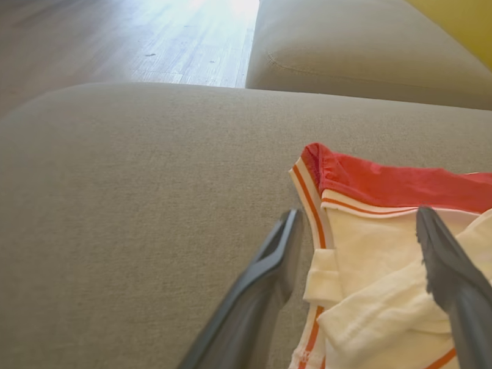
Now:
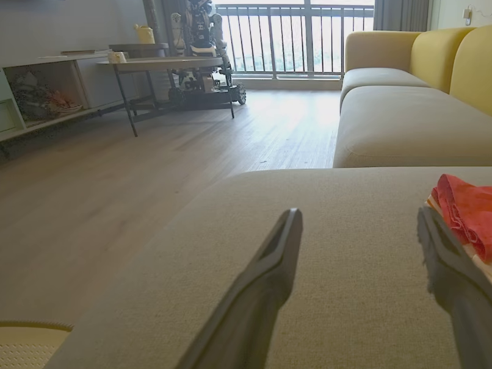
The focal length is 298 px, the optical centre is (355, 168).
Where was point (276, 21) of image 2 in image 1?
out of view
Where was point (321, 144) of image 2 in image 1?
[234, 38]
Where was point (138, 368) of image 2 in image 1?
out of view
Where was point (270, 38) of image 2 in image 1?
out of view
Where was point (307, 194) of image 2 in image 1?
[190, 148]
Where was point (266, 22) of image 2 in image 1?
out of view
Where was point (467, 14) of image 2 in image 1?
out of view
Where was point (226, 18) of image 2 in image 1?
out of view
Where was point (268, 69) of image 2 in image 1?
out of view
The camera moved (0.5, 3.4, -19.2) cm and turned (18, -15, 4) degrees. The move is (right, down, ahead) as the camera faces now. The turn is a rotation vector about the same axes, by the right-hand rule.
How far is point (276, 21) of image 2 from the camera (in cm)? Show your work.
Same point in image 1: out of view, so can't triangulate
Depth by eye ~ 358.5 cm
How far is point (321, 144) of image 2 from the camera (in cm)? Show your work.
Same point in image 1: (234, 38)
Lens distortion: small
With the camera's turn undone = (234, 38) rotated by (-18, 15, -4) degrees = (319, 149)
Parallax in y = 149 - 144 = 5 px, too small to triangulate
Depth by eye ~ 180.1 cm
